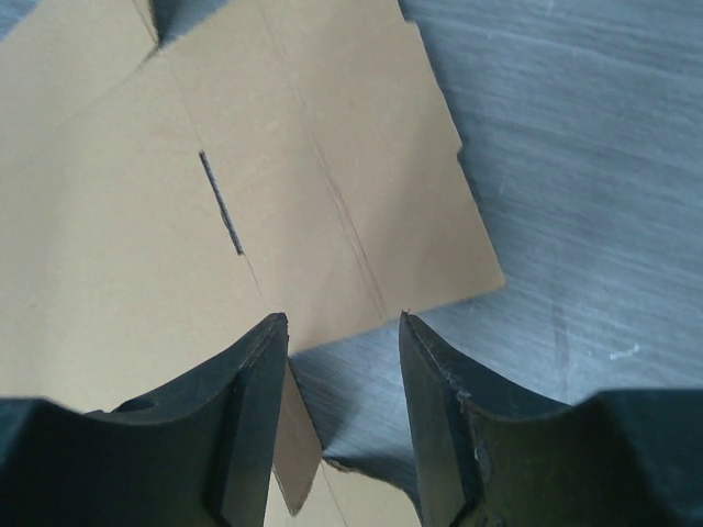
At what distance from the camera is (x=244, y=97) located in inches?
8.70

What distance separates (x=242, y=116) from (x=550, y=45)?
0.146 m

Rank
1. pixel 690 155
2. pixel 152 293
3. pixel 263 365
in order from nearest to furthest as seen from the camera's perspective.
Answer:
pixel 263 365
pixel 690 155
pixel 152 293

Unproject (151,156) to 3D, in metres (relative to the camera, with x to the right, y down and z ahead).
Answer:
(-0.112, -0.065, 0.247)

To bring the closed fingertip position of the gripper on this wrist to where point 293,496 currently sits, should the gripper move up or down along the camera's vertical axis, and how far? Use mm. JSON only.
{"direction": "down", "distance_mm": 84}

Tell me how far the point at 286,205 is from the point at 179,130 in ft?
0.252

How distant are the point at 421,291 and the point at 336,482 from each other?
0.120 meters

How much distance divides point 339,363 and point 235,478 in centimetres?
14.6

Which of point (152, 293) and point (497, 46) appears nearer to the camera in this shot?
point (497, 46)

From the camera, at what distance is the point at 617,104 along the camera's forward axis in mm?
167

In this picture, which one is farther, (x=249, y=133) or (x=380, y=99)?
(x=249, y=133)

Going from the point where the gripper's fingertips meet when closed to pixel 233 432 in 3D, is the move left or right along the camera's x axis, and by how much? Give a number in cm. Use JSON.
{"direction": "left", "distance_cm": 1.9}

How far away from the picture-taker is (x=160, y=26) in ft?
0.758

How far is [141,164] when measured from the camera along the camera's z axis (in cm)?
25.0

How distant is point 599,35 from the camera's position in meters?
0.166

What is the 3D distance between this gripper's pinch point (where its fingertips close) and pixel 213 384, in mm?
68

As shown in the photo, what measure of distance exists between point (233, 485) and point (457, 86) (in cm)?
17.4

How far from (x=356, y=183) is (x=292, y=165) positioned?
35 millimetres

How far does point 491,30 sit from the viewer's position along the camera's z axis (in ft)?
0.583

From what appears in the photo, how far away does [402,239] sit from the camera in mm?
205

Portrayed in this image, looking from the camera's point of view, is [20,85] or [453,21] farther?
[20,85]

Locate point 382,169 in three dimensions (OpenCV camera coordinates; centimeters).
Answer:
(1.7, -4.6, 20.3)

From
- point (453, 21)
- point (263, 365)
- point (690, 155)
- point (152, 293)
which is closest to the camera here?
point (263, 365)

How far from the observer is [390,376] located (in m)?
0.218

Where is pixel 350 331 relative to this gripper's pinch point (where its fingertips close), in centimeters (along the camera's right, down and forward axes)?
(0.5, 1.4, 7.2)

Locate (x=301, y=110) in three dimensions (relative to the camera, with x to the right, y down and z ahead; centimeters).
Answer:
(-2.2, -7.8, 21.2)

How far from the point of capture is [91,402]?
29.7 centimetres
